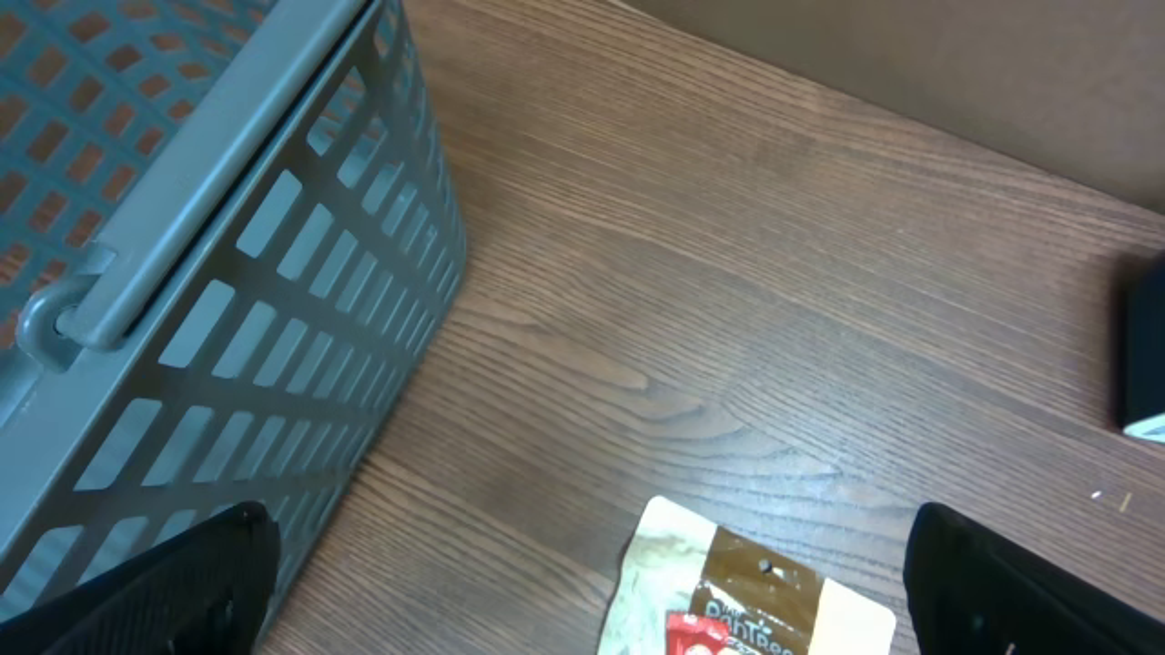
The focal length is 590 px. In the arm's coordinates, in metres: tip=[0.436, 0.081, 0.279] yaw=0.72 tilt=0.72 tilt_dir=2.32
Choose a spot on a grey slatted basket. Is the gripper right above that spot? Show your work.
Grey slatted basket: at (224, 335)
Where the gripper would land: (592, 503)
Gap right in the picture ≈ -0.108 m
Gap up in the picture ≈ 0.051 m
Picture right, in the arm's axes = (cos(yaw), sin(yaw)) = (cos(0.72), sin(0.72)) = (0.752, 0.659)
Picture up, in the arm's axes = (-sin(yaw), cos(yaw)) = (-0.659, 0.752)
Move = gap right * picture right + gap up * picture up = -0.108 * (0.752, 0.659) + 0.051 * (-0.659, 0.752) = (-0.115, -0.033) m
Goal = tip + move = (0.436, 0.081) + (-0.115, -0.033) = (0.321, 0.048) m
Length of the move = sqrt((-0.115)^2 + (-0.033)^2) = 0.120 m
Lined up (within 0.02 m)? 0.120 >= 0.02, so no
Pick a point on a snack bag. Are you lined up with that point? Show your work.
Snack bag: at (705, 574)
Where the gripper would land: (592, 503)
Gap right in the picture ≈ 0.067 m
Gap up in the picture ≈ -0.039 m
Picture right, in the arm's axes = (cos(yaw), sin(yaw)) = (cos(0.72), sin(0.72)) = (0.752, 0.659)
Picture up, in the arm's axes = (-sin(yaw), cos(yaw)) = (-0.659, 0.752)
Move = gap right * picture right + gap up * picture up = 0.067 * (0.752, 0.659) + (-0.039) * (-0.659, 0.752) = (0.076, 0.015) m
Goal = tip + move = (0.436, 0.081) + (0.076, 0.015) = (0.512, 0.096) m
Length of the move = sqrt(0.076^2 + 0.015^2) = 0.077 m
Lined up (within 0.02 m)? 0.077 >= 0.02, so no
